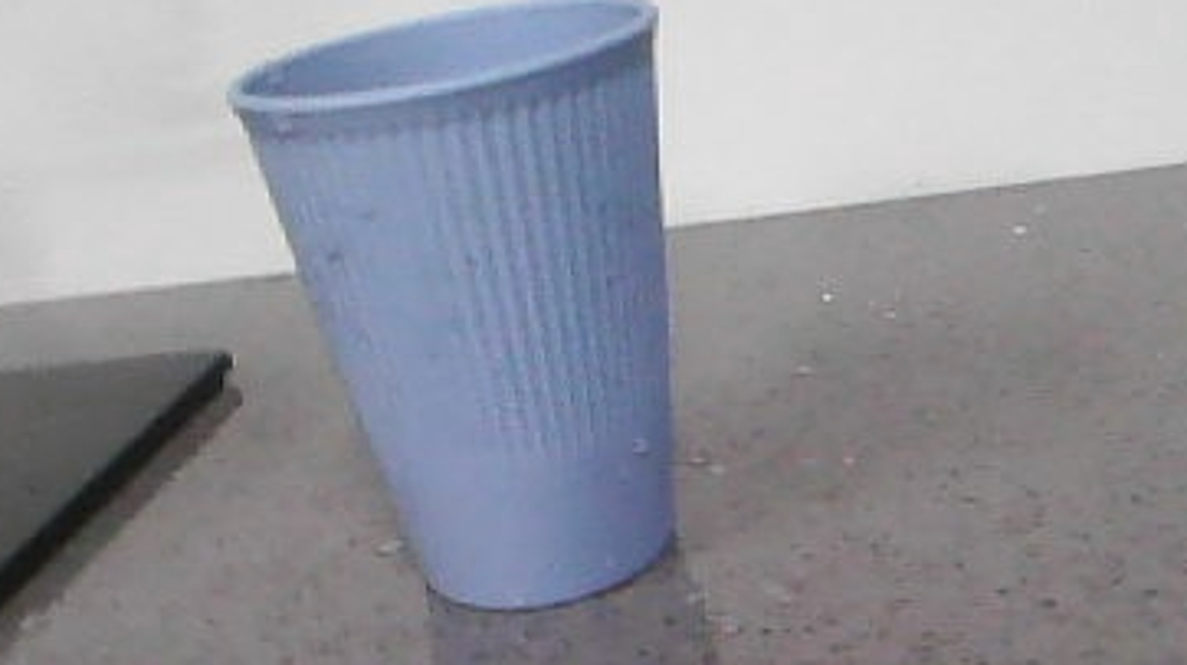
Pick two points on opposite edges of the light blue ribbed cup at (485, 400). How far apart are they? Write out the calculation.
Actual size ≈ 12.7 cm
Opposite edges: (437, 17), (511, 608)
Apparent size = √((511 - 437)² + (608 - 17)²) = 596 px
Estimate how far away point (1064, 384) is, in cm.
38.4
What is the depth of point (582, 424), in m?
0.306
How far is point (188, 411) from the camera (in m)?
0.467
